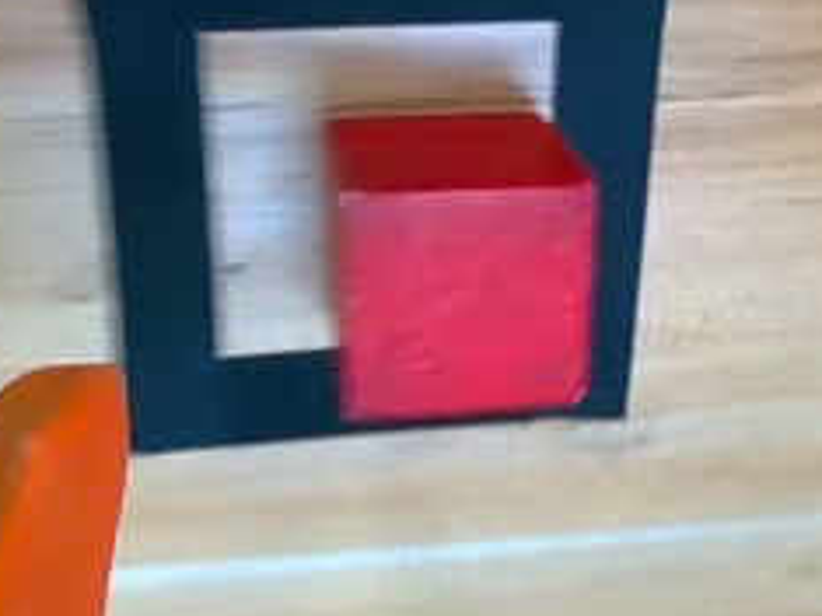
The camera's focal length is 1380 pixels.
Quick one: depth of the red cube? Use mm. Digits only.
207

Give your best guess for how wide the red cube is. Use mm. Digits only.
39

